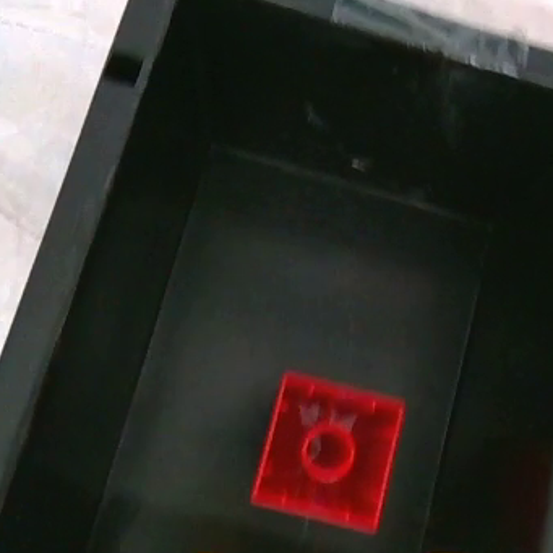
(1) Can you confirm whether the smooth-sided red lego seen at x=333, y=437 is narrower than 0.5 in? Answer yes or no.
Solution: no
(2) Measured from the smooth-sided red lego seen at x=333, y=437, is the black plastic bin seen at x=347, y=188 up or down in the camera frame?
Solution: up
